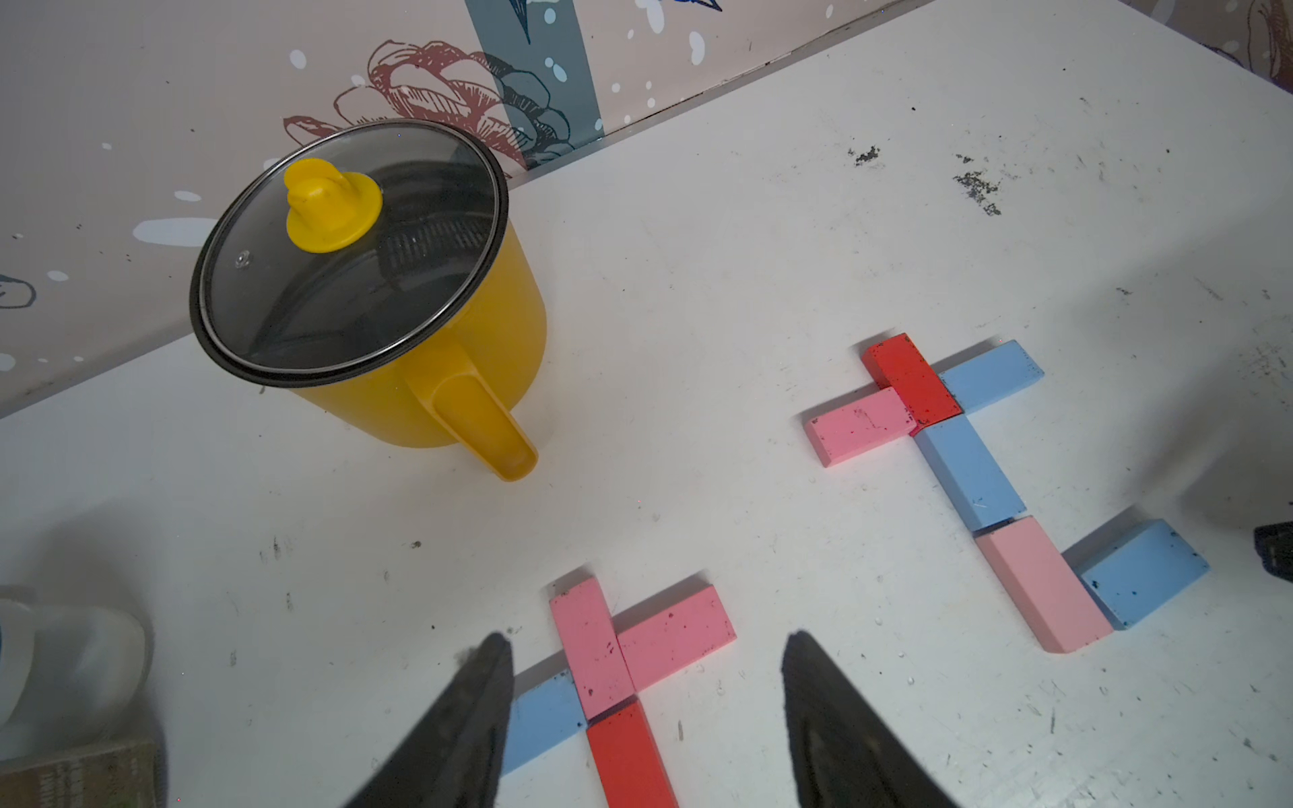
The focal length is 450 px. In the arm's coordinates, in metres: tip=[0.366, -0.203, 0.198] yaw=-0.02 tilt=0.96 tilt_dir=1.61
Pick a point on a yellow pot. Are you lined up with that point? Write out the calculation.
Yellow pot: pixel (421, 335)
Where the gripper would land if lowered straight down: (670, 651)
Gap right in the picture ≈ -0.109 m
Gap up in the picture ≈ 0.122 m
Picture right, in the arm's axes = (cos(yaw), sin(yaw)) = (cos(-0.02), sin(-0.02)) = (1.000, -0.020)
Picture up, in the arm's axes = (-sin(yaw), cos(yaw)) = (0.020, 1.000)
Move = gap right · picture right + gap up · picture up = -0.109 · (1.000, -0.020) + 0.122 · (0.020, 1.000) = (-0.107, 0.124) m
Target = tip + move = (0.366, -0.203) + (-0.107, 0.124) = (0.259, -0.079) m
Length of the move = √((-0.107)² + 0.124²) = 0.164 m
Lined up (within 0.02 m)? 0.164 ≥ 0.02, so no
